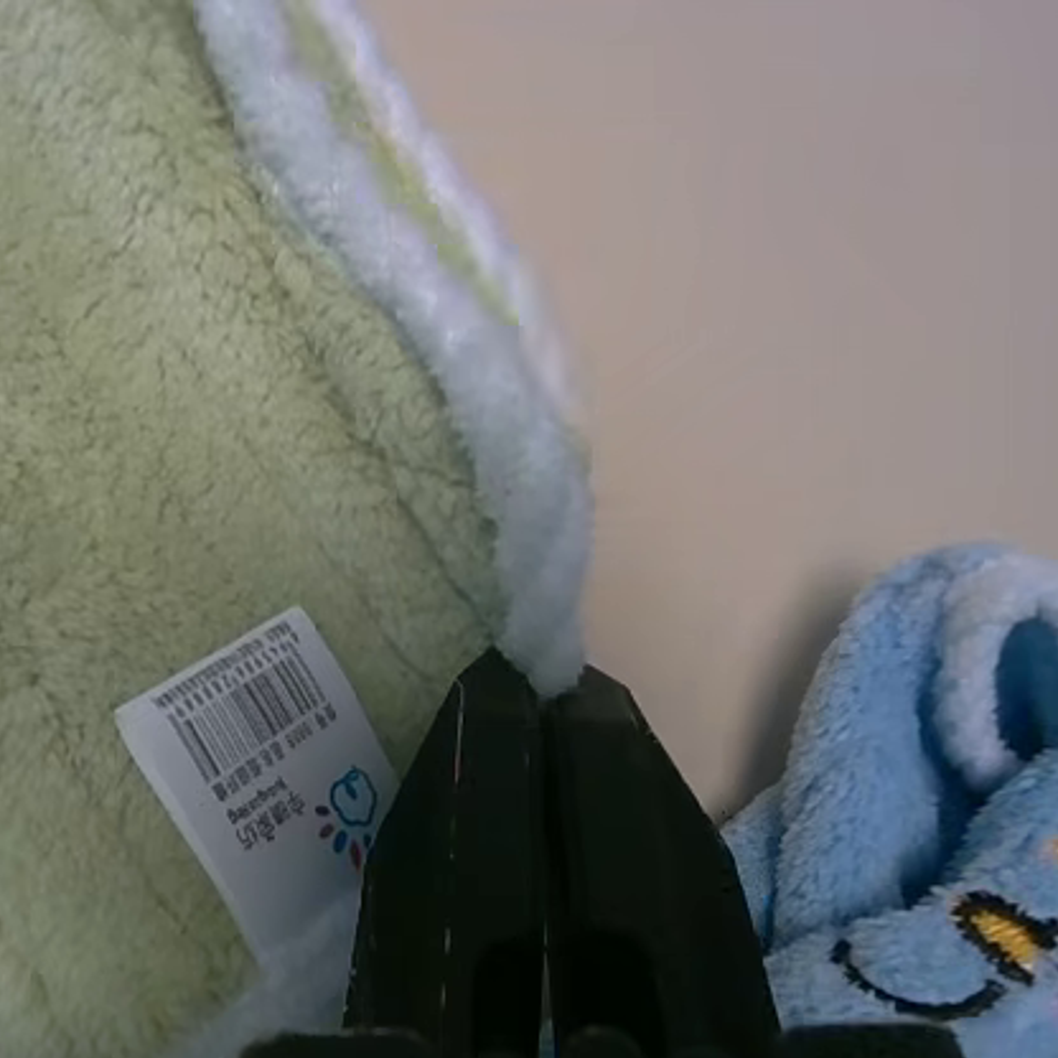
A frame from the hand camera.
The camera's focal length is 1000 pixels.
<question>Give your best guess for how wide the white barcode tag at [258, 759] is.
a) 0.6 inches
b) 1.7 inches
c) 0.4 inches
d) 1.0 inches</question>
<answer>d</answer>
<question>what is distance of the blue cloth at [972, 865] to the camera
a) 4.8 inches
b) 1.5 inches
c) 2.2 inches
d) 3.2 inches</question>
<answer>a</answer>
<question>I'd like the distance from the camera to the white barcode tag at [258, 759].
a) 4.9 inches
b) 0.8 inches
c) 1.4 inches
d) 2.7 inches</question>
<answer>a</answer>
